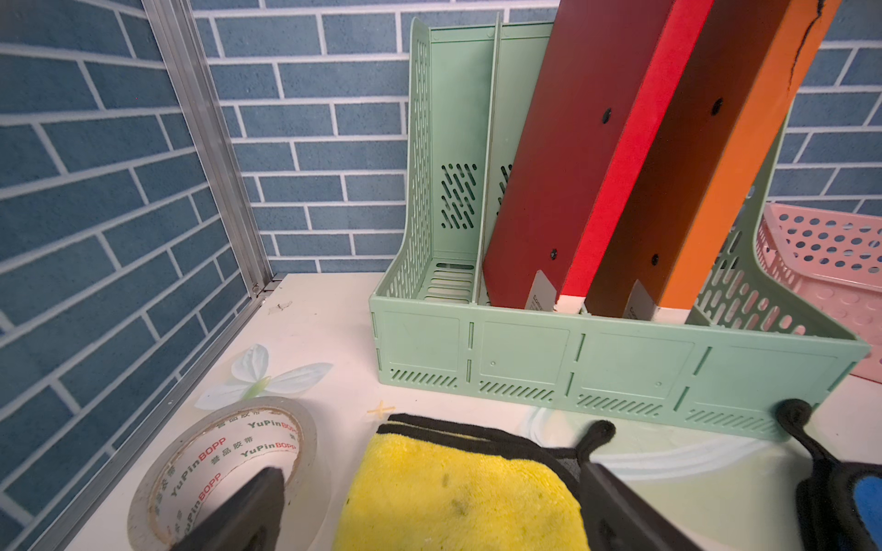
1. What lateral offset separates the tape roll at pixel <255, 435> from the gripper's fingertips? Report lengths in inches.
5.1 inches to the left
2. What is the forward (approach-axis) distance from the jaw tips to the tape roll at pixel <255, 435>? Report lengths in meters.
0.093 meters
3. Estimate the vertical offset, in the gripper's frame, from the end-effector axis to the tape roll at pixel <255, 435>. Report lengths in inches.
4.0 inches down
